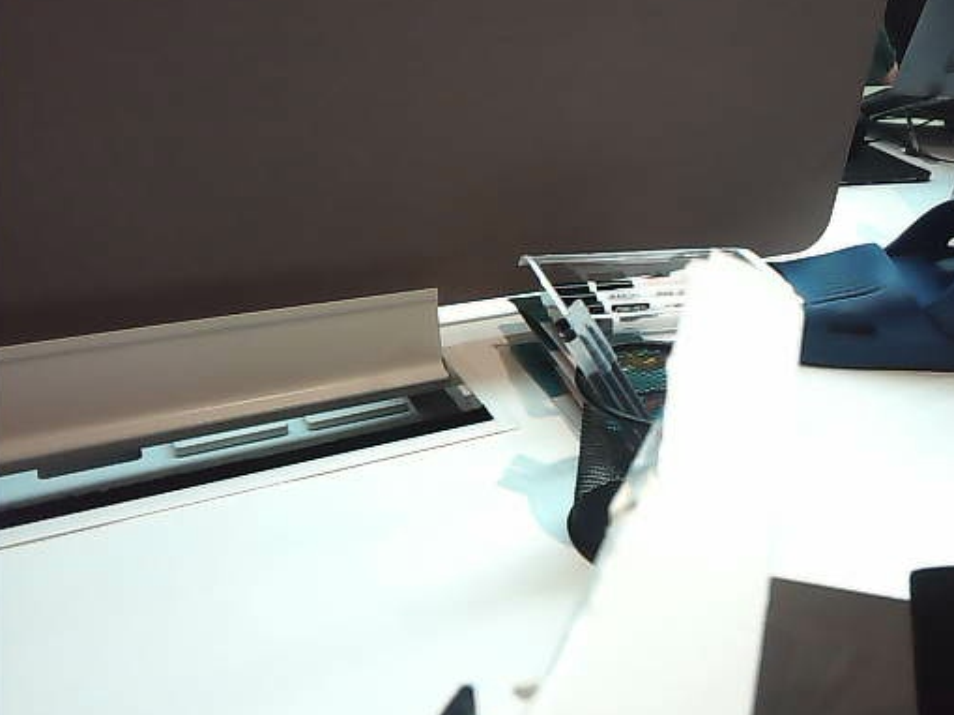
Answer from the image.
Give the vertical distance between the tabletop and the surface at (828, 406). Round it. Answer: 0 cm
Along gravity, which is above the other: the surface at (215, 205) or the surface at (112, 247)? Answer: the surface at (215, 205)
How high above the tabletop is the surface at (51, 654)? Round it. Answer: 0 cm
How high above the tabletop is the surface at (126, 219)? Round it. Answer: 11 cm
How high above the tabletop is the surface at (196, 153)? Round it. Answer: 15 cm
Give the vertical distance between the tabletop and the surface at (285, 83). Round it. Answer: 19 cm
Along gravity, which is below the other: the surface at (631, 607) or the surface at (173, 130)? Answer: the surface at (173, 130)
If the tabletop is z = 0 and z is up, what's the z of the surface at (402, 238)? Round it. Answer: 8 cm
